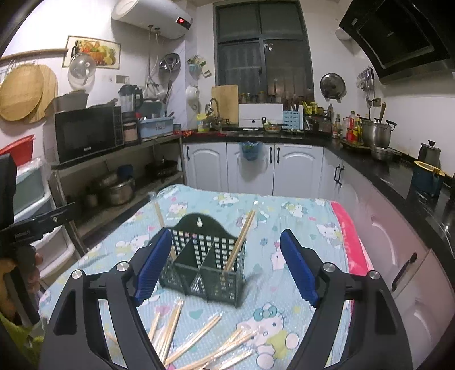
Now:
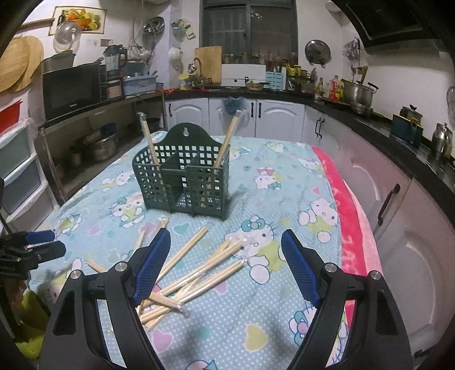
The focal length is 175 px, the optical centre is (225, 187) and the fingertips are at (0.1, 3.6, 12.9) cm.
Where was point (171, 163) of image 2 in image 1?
[186, 251]
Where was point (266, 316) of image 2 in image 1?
out of view
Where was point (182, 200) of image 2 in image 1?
[197, 285]
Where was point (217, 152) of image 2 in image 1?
[232, 246]
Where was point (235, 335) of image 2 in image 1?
out of view
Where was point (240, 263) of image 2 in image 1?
[248, 351]
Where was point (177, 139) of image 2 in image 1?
[192, 228]
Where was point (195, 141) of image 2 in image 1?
[209, 232]
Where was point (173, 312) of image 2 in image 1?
out of view
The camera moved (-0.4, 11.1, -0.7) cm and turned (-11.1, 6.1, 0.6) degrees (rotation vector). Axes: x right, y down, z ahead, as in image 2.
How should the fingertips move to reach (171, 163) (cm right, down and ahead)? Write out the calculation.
In image 1: (186, 251)
Lens distortion: too large to triangulate
Depth by eye ~ 32.5 cm
Right of the camera ~ -10.5 cm
Down from the camera ~ -4.6 cm
Offset = (right, down, depth) - fingertips = (-10.5, -4.6, 32.5) - (0.1, 3.6, 12.9) = (-10.6, -8.2, 19.6) cm
Between the fingers? no
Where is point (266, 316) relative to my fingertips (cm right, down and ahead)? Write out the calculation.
In image 1: out of view, so can't triangulate
Depth by eye ~ 17.0 cm
Right of the camera ~ 5.1 cm
Down from the camera ~ 16.2 cm
Offset = (right, down, depth) - fingertips = (5.1, 16.2, 17.0) - (0.1, 3.6, 12.9) = (5.0, 12.6, 4.1) cm
Between the fingers? no
